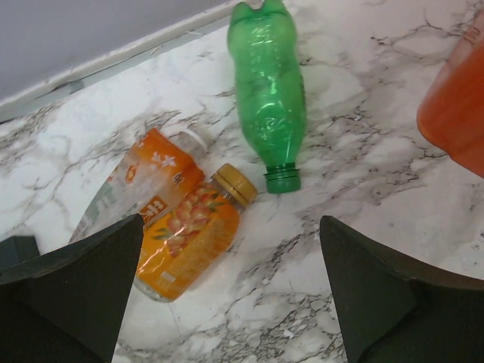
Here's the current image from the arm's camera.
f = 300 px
If the image were displayed upside down on a monitor, which of the orange bottle at (182, 243) or the stray bottle at (155, 175) would a viewer see further down the screen?
The stray bottle.
In the camera image, the green bottle at (262, 35) is absent from which side of the stray bottle at (155, 175): right or left?
Left.
If the green bottle at (262, 35) were spun around to face directly toward the stray bottle at (155, 175), which side of the picture would it be facing, left or right?
Left.
